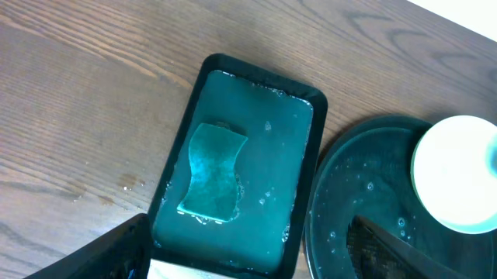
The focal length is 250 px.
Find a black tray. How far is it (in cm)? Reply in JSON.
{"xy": [365, 202], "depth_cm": 38.1}
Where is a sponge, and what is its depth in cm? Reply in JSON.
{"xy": [213, 170], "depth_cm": 31.9}
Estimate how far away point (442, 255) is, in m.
0.390
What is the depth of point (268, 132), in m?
0.372
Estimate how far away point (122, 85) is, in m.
0.346
